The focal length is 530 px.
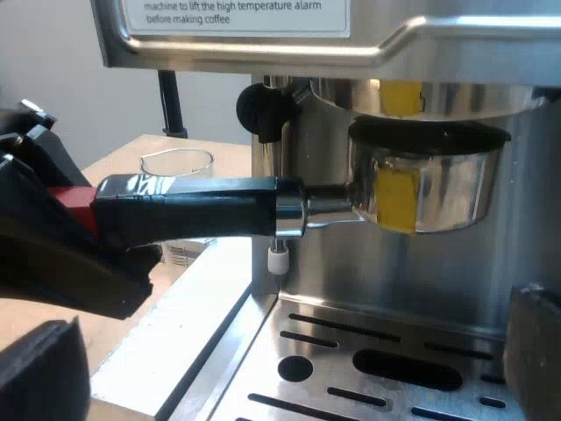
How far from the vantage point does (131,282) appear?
0.215 meters

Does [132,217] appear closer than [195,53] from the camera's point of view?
No

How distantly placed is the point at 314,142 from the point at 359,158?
0.081m

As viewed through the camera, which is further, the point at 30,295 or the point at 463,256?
the point at 463,256

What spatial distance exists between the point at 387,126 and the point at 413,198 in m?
0.035

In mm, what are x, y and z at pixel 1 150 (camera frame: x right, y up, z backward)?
(-120, 29, -227)

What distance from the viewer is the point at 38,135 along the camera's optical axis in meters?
0.224

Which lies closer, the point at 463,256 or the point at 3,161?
the point at 3,161

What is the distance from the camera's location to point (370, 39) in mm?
143

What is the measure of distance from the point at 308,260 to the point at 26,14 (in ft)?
4.083

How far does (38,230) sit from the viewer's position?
192mm

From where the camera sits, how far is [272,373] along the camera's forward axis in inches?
11.12

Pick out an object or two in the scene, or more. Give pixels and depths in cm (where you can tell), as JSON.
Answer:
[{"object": "metal holder", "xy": [438, 189], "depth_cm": 19.5}, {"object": "black knob", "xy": [263, 110], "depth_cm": 27.4}, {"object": "measuring glass", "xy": [175, 164]}, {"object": "drip tray", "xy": [368, 368], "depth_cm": 28.6}]

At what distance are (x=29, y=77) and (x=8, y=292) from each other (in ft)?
4.374

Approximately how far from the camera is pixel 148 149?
0.716 meters

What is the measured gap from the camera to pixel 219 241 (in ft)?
1.345

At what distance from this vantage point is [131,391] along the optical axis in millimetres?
284

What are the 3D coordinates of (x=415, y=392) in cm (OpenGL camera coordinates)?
(6.3, -8.5, -26.7)
